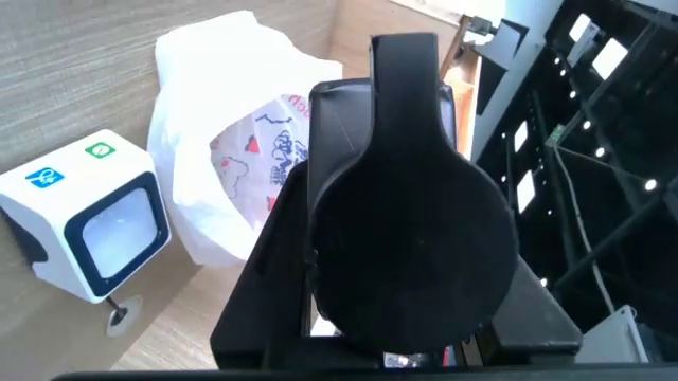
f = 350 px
### Determine the distance from the bag located at (x=245, y=138) to the spot at pixel (x=67, y=19).
Roughly 25cm in a straight line.

### What's the z-distance of the bag located at (x=245, y=138) from the camera?
Maybe 47cm.

### Where along the depth axis is the spot at pixel (x=203, y=198), counting from the camera?
The spot at pixel (x=203, y=198) sits about 28cm away.

### closest to cam between the spot at pixel (x=150, y=311) and the spot at pixel (x=67, y=19)?
It looks like the spot at pixel (x=67, y=19) is nearer.

### What's the spatial distance between the spot at pixel (x=124, y=215) and the spot at pixel (x=150, y=311)?
Straight line: 29cm.

### checking depth order, the spot at pixel (x=619, y=242) or the spot at pixel (x=247, y=181) nearer the camera?
Should be the spot at pixel (x=247, y=181).

### How far away from the viewer does the spot at pixel (x=124, y=215) sit?
Roughly 28cm from the viewpoint.

### Quick one: depth of the spot at pixel (x=241, y=181)?
Close to 52cm.

